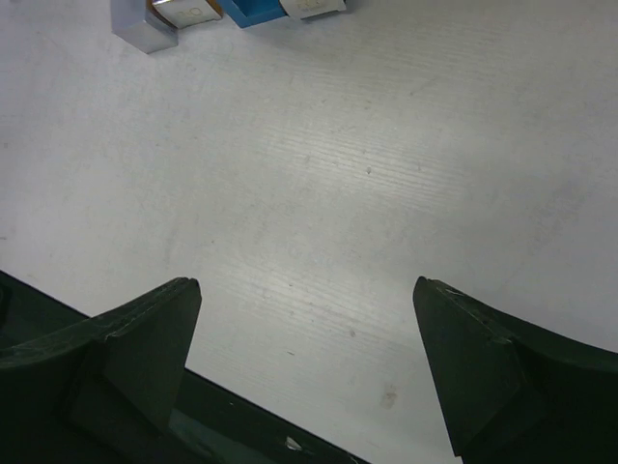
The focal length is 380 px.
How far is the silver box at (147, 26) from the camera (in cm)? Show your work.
Actual size ≈ 4.8 cm
Edges: (112, 26), (169, 26)
Apparent size = 169 - 112 = 57 px
Depth = focal length · actual size / apparent size = 380 · 4.8 / 57 = 32.0 cm
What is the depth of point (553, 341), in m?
0.08
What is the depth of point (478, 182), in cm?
28.0
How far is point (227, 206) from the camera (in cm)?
34.3
